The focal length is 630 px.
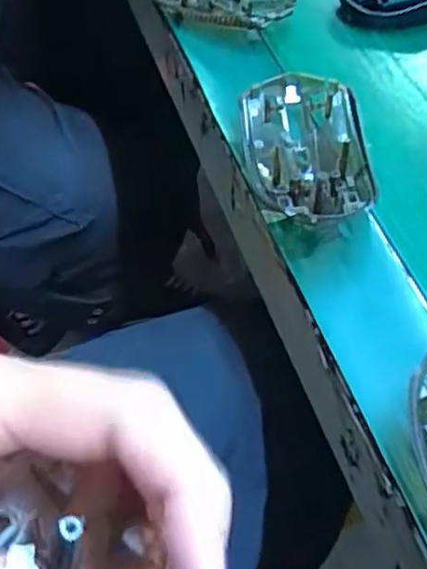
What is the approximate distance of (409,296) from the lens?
287 millimetres

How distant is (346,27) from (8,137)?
0.29m

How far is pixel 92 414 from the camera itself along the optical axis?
5.16 inches

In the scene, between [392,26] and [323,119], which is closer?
[323,119]

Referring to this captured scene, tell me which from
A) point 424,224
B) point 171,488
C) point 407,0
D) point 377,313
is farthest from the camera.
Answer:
point 407,0

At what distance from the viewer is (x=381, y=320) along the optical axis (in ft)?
0.92

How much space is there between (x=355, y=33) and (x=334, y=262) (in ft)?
0.61

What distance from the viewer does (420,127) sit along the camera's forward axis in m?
0.35

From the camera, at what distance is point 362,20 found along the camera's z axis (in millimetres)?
401

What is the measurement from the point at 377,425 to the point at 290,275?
79 millimetres

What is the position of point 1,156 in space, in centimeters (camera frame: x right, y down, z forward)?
(-17.8, -10.7, 53.1)

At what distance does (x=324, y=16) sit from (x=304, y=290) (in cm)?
23.0

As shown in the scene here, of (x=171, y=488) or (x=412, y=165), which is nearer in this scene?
(x=171, y=488)

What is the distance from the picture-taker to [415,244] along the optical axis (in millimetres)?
304

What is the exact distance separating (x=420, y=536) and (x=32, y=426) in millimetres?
160

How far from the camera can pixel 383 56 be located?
1.272 ft

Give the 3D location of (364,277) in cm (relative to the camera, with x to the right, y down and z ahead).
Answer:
(7.0, -0.3, 29.2)

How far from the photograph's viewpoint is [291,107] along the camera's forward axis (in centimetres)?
34.0

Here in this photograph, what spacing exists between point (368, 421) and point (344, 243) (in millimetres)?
88

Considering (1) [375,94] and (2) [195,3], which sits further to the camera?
(2) [195,3]

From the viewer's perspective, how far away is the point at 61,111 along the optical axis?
588 millimetres

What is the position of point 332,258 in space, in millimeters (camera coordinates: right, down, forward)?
(55, -12, 294)

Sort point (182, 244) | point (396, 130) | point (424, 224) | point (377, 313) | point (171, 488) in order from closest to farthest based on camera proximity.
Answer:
point (171, 488), point (377, 313), point (424, 224), point (396, 130), point (182, 244)
